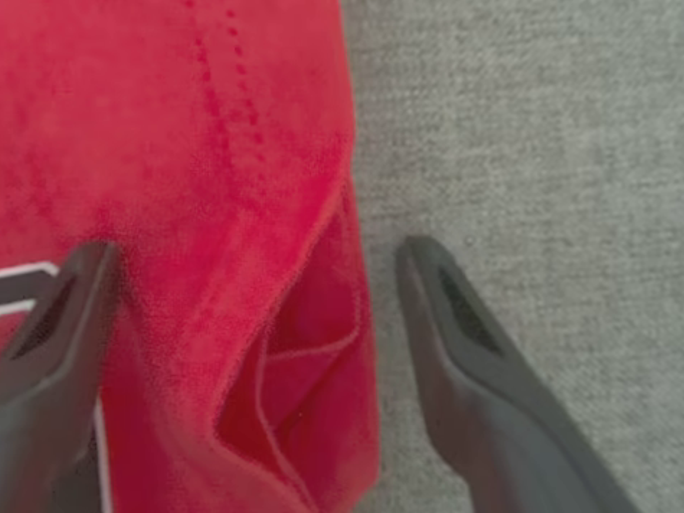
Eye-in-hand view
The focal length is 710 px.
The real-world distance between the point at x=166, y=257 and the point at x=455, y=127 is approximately 0.05m.
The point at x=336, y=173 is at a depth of 0.10m.
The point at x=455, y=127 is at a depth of 0.10m.
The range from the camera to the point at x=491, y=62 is 0.10m.
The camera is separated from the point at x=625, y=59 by 0.10m.
